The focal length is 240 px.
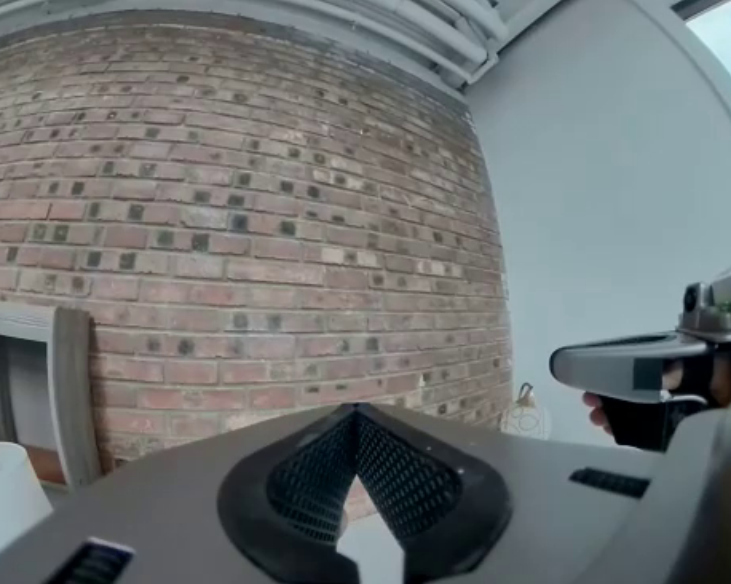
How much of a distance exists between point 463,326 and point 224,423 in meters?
0.776

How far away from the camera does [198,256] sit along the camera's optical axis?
0.468 m

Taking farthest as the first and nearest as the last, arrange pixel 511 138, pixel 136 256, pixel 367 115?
pixel 511 138 → pixel 367 115 → pixel 136 256

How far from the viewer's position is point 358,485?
1.832 feet

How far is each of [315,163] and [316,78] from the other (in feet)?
1.327

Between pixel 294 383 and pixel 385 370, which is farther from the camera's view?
pixel 385 370

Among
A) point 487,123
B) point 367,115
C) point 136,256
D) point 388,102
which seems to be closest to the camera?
point 136,256

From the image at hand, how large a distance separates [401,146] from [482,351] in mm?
832

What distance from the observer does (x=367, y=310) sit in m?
0.649

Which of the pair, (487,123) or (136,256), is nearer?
(136,256)

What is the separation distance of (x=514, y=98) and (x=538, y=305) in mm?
1051

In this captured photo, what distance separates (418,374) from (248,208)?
659 mm

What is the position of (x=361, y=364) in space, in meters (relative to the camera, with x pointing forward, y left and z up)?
(0.618, 0.010, -0.191)

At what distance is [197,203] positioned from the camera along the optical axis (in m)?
0.476

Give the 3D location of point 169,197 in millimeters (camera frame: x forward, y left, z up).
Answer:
(446, 456, 223)

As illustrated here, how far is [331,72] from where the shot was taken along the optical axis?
728mm

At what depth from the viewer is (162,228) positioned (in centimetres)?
43.3

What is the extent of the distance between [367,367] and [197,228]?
54.5 centimetres

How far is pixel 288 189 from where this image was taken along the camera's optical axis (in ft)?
1.934

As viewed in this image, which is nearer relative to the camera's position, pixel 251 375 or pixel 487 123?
pixel 251 375

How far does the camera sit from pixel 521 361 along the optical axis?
36.39 inches

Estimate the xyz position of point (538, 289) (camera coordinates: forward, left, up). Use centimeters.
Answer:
(89.2, -72.2, 0.9)

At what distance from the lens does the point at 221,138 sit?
51.6 cm
